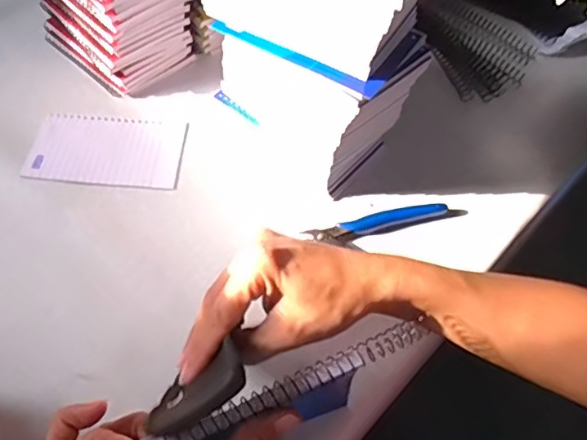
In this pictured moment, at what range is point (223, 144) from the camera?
0.477 meters

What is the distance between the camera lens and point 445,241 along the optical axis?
466 millimetres

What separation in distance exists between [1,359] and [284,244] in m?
0.223

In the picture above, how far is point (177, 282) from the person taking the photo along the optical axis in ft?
1.368

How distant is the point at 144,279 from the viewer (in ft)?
1.373

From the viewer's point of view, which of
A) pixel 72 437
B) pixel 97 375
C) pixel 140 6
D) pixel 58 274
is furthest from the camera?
pixel 140 6

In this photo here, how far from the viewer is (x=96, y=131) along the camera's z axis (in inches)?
19.29

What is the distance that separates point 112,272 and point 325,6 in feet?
0.819

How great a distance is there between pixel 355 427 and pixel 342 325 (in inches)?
3.56

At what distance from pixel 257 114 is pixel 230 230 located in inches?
4.31

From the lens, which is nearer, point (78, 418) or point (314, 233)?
point (78, 418)

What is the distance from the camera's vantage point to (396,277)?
32.7cm

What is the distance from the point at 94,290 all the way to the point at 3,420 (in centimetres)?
10.3

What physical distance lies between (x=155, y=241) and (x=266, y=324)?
15.8cm

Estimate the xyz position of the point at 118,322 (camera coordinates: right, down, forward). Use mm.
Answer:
(-127, 74, 401)

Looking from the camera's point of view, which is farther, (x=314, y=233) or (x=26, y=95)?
(x=26, y=95)

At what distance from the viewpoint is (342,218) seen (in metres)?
0.458

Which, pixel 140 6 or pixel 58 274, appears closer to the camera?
pixel 58 274

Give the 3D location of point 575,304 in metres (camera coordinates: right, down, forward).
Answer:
(0.165, 0.049, 0.341)

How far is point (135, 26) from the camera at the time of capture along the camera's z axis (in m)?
0.475

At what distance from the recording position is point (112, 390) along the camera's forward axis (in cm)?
37.1

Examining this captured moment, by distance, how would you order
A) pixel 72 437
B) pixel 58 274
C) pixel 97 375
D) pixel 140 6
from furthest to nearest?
1. pixel 140 6
2. pixel 58 274
3. pixel 97 375
4. pixel 72 437

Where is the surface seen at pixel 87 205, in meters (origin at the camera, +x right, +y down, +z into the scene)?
(-0.170, -0.013, 0.449)
